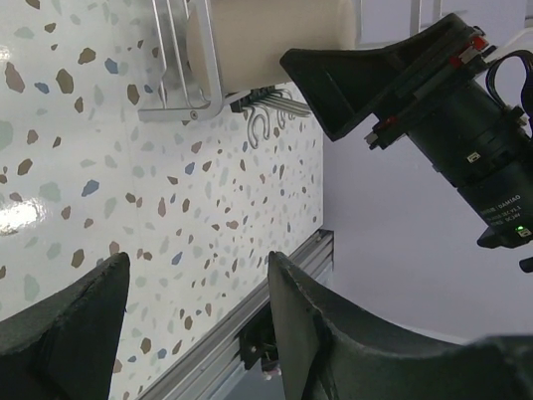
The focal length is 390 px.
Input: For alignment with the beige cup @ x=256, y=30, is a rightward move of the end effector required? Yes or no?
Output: Yes
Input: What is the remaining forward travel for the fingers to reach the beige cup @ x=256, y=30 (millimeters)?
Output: 228 mm
